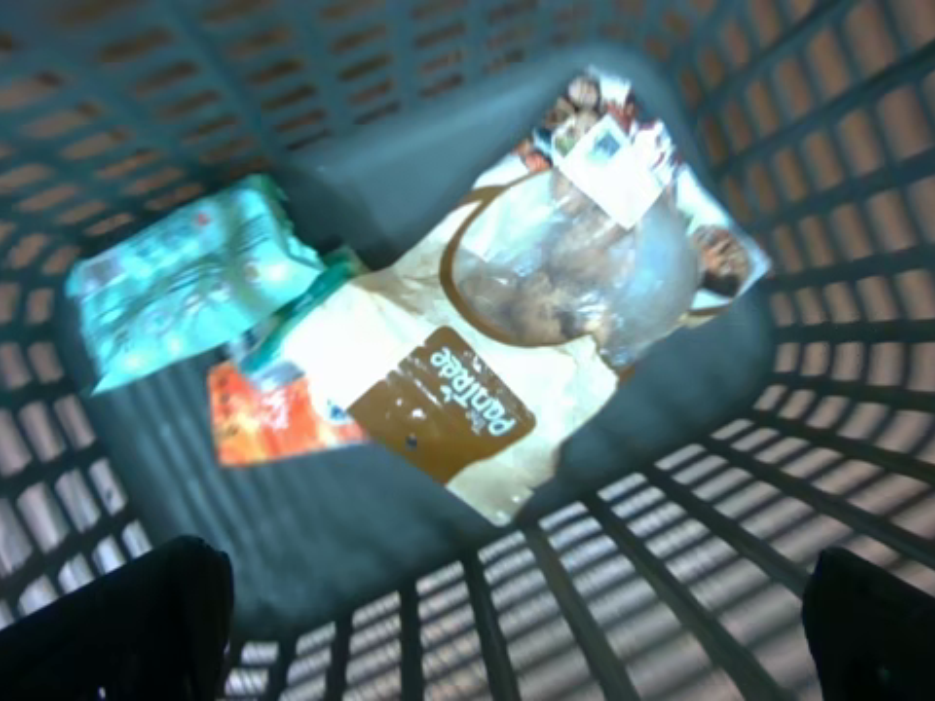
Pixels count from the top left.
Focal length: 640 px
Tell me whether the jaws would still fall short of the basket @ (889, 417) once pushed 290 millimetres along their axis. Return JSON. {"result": false}
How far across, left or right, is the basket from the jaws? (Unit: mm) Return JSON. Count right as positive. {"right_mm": 166}
